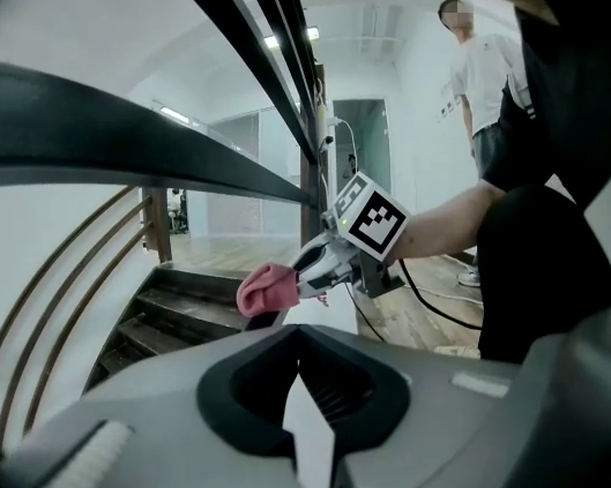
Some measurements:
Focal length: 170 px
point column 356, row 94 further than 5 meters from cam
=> No.
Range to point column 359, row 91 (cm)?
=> 214 centimeters.
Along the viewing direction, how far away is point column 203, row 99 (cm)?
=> 244 centimeters.
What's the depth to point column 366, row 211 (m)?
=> 0.17 meters.
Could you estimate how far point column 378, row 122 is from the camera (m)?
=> 2.34 meters.
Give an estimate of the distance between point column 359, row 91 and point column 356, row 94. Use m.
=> 0.07 meters.
